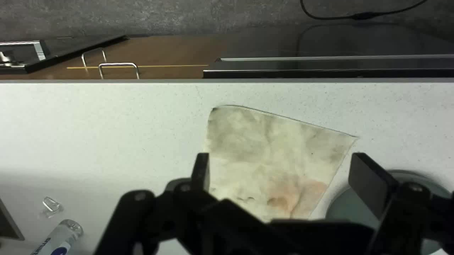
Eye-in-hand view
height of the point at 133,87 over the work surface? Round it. About 0 in
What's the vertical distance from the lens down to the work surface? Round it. About 19 in
